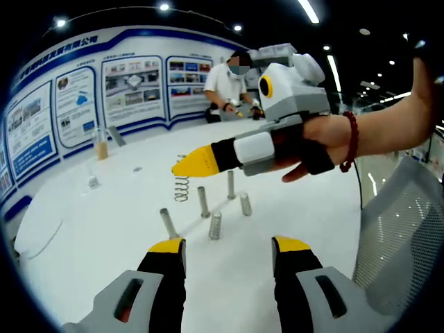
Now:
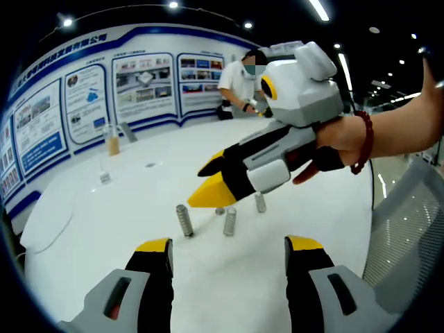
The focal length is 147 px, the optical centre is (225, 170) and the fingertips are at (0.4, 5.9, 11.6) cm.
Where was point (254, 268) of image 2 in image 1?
[241, 270]
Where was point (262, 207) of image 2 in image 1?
[248, 210]
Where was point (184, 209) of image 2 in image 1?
[167, 213]
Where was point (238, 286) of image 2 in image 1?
[225, 289]
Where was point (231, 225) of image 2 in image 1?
[217, 229]
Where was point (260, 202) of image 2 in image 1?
[246, 205]
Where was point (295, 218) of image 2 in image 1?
[282, 220]
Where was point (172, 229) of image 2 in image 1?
[158, 233]
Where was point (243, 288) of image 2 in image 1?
[230, 290]
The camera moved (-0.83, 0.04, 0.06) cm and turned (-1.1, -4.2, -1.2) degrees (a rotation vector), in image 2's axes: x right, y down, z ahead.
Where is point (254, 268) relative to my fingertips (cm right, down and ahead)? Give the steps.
In image 1: (241, 270)
Lens distortion: too large to triangulate
Estimated depth ≈ 15.1 cm
Right of the camera ≈ 3.6 cm
Down from the camera ≈ 12.2 cm
From the fingertips = (right, down, depth) - fingertips = (3.6, 12.2, 15.1) - (0.4, 5.9, 11.6) = (3.2, 6.3, 3.5) cm
Between the fingers? no
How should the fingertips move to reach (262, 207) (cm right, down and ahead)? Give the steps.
In image 1: (248, 210)
Lens distortion: small
With the camera's turn undone = (248, 210) rotated by (1.1, 4.2, 1.2) degrees = (258, 208)
Parallax in x = 258 - 262 = -4 px, too small to triangulate
Estimated depth ≈ 24.7 cm
Right of the camera ≈ 6.4 cm
Down from the camera ≈ 6.5 cm
From the fingertips = (right, down, depth) - fingertips = (6.4, 6.5, 24.7) - (0.4, 5.9, 11.6) = (6.0, 0.6, 13.1) cm
Between the fingers? no
